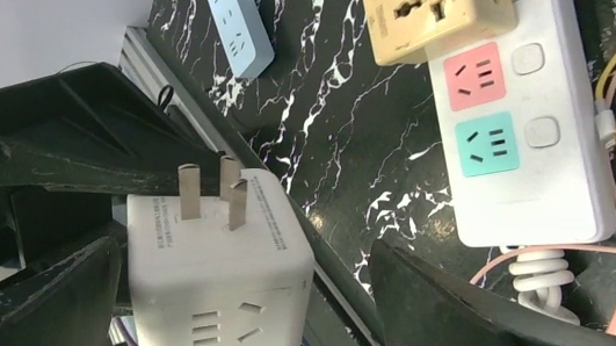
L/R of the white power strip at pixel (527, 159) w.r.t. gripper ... right
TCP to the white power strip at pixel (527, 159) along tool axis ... 9.1 cm
